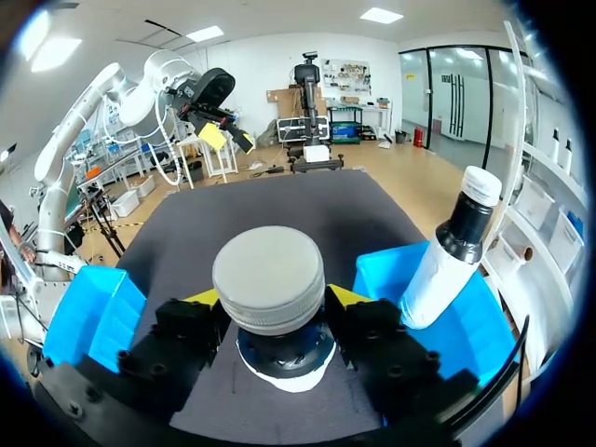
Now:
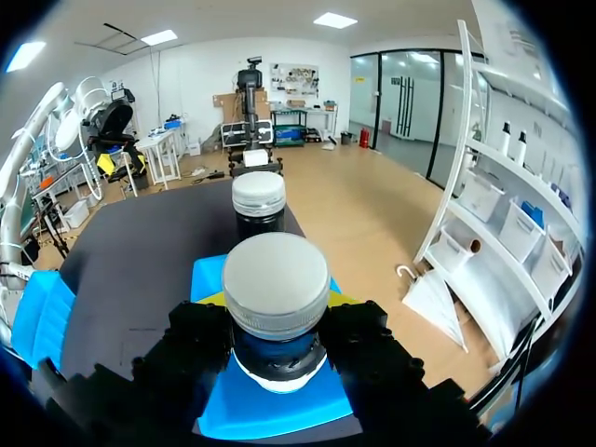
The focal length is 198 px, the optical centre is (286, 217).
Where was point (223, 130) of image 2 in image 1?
[280, 125]
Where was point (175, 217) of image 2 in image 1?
[276, 208]
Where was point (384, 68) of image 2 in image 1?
[433, 65]
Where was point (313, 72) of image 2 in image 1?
[364, 68]
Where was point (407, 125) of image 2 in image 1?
[460, 125]
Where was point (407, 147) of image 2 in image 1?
[459, 148]
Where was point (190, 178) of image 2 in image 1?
[248, 172]
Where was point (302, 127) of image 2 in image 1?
[357, 124]
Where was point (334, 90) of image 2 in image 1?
[386, 87]
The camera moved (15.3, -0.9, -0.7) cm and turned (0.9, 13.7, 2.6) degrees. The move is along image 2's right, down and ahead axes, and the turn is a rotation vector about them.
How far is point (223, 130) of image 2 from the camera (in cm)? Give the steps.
Same point in image 1: (280, 125)
Lens distortion: too large to triangulate
Depth ≈ 308.7 cm
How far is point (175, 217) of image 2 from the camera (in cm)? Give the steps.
Same point in image 1: (276, 208)
Lens distortion: too large to triangulate
Depth ≈ 45.5 cm
